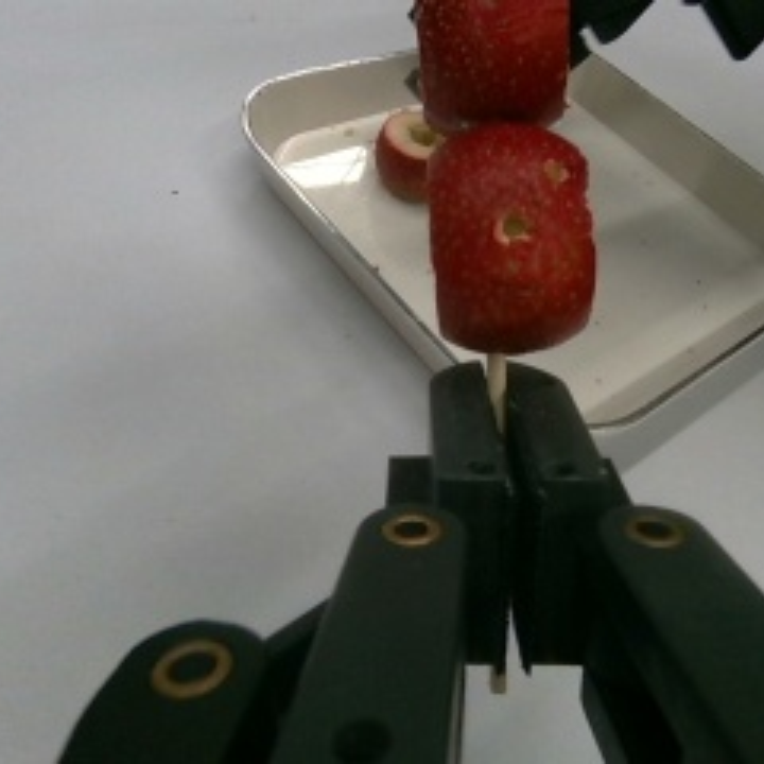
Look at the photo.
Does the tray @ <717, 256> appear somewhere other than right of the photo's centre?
no
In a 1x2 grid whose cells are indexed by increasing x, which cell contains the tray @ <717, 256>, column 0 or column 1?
column 1
